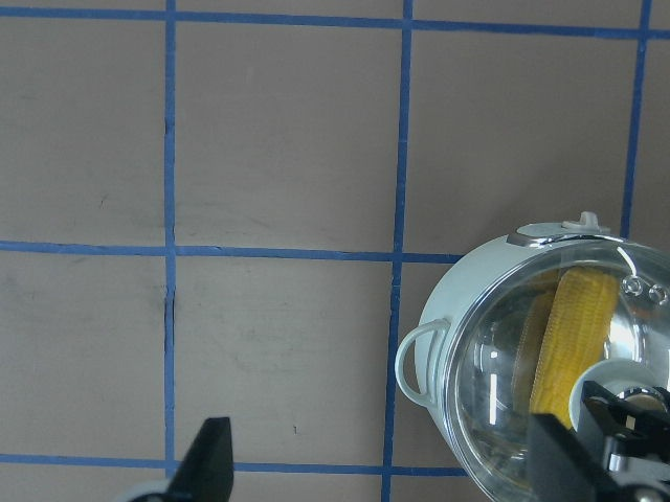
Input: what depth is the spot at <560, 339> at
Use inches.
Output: 17.1 inches.
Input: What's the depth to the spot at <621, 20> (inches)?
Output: 19.4 inches.
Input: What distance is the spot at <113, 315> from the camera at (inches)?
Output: 20.4 inches.
